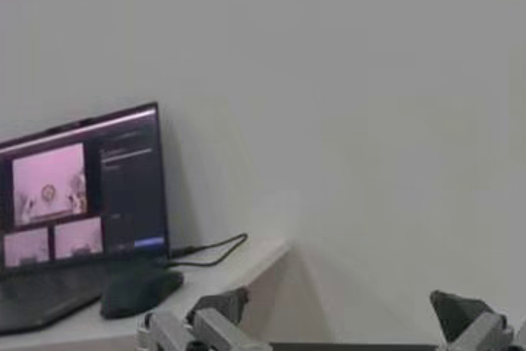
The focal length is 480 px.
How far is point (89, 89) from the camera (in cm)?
80.8
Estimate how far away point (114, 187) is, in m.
0.763
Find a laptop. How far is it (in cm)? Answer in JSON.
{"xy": [76, 176], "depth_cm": 78.5}
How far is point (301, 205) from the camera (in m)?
0.741
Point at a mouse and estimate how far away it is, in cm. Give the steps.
Location: (138, 290)
Opposite edges: (100, 303), (183, 278)
Size in pixels = √((183 - 100)² + (303 - 278)²) = 87 px
True size ≈ 9.1 cm
Depth = focal length · true size / size in pixels = 480 · 9.1 / 87 = 50.2 cm
